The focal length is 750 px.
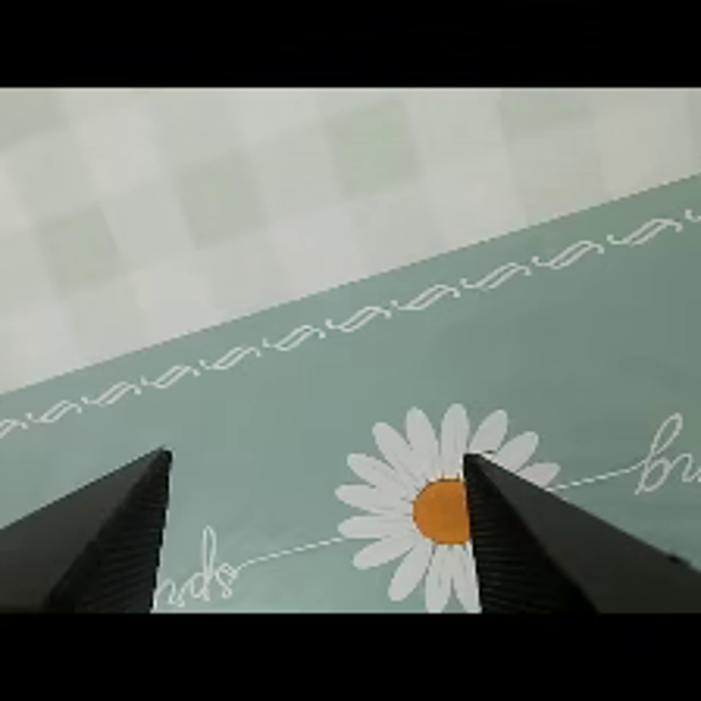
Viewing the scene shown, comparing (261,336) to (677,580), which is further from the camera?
(261,336)

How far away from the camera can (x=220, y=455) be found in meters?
0.399

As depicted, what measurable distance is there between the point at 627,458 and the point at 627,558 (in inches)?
12.28

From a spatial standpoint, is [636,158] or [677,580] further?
[636,158]

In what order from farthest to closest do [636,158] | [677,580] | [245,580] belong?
[245,580], [636,158], [677,580]

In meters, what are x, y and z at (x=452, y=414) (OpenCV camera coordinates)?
(0.063, 0.026, 0.378)

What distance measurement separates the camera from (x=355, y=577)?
408mm

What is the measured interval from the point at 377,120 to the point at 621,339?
6.10 inches

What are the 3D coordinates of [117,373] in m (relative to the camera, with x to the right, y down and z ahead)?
(-0.110, 0.006, 0.395)

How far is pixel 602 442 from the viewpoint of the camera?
0.372 meters

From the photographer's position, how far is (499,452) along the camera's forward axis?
1.246ft

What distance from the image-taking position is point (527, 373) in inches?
14.49

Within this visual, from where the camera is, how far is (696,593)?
7.7cm

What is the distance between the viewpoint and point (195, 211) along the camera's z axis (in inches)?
14.45

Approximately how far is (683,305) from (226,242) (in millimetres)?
219

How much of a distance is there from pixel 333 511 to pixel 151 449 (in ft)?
0.337

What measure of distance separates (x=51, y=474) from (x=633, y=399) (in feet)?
1.012

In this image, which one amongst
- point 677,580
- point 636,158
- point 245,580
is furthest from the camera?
point 245,580

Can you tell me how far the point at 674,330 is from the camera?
35.5 centimetres

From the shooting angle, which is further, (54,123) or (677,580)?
(54,123)

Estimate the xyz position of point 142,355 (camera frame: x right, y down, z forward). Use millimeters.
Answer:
(-96, -4, 390)

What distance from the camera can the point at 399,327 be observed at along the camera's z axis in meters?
0.370

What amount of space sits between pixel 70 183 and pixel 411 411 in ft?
0.669
